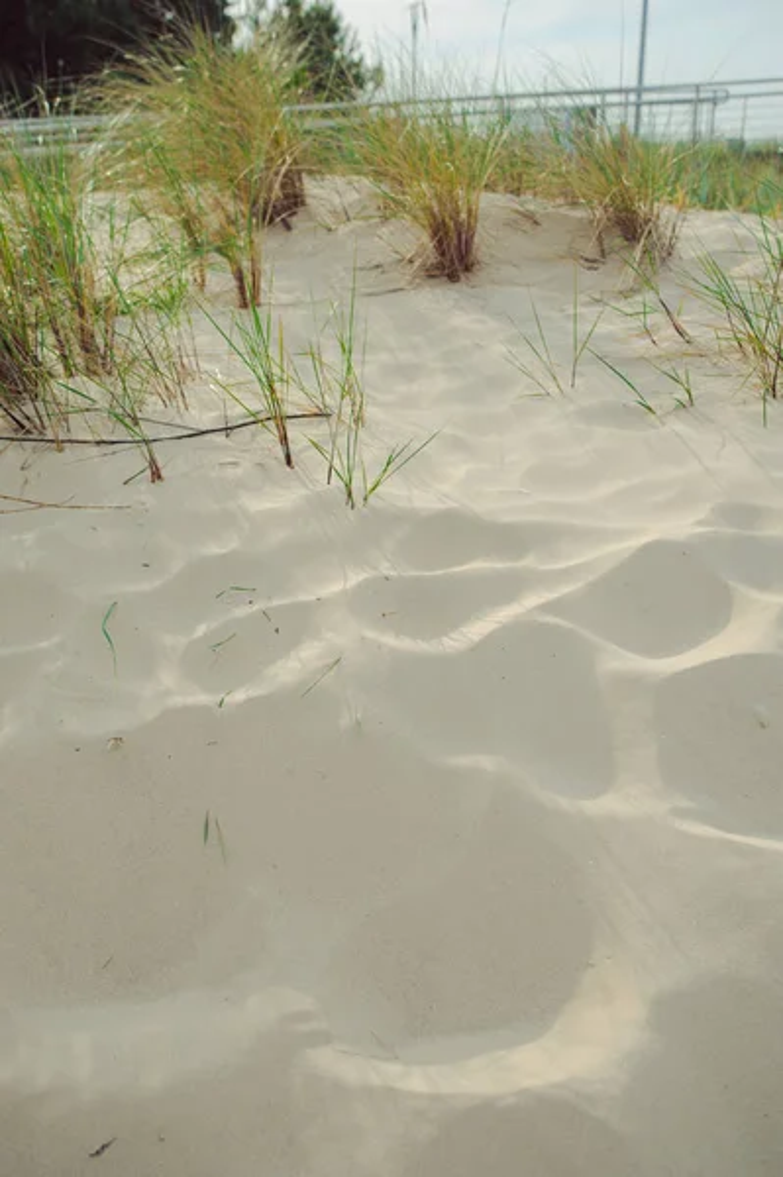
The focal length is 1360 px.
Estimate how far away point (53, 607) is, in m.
2.415
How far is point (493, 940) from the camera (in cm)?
206.9
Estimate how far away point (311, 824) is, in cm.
217.1
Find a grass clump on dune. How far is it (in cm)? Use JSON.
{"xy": [214, 144], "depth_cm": 378.0}
